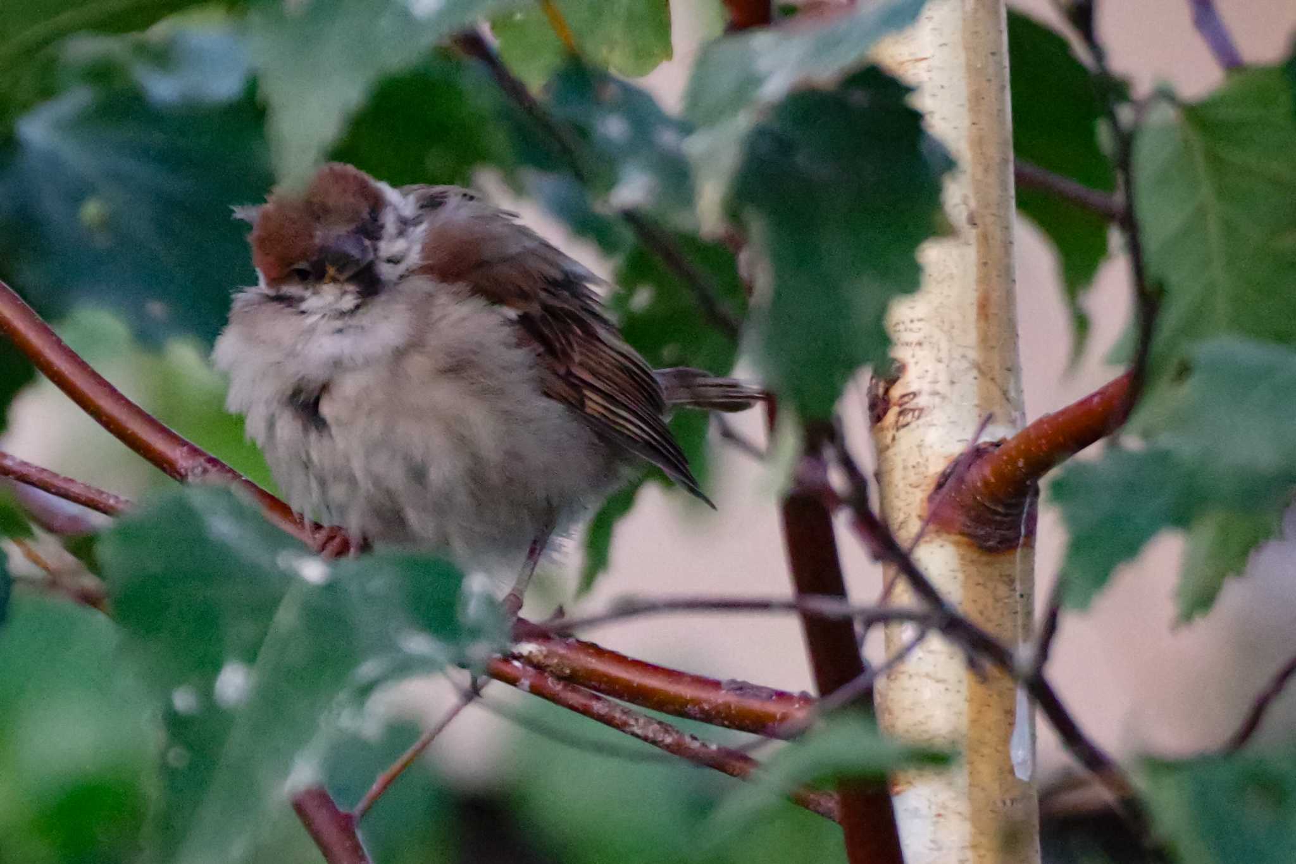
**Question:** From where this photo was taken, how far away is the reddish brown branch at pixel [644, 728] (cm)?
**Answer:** 38.0

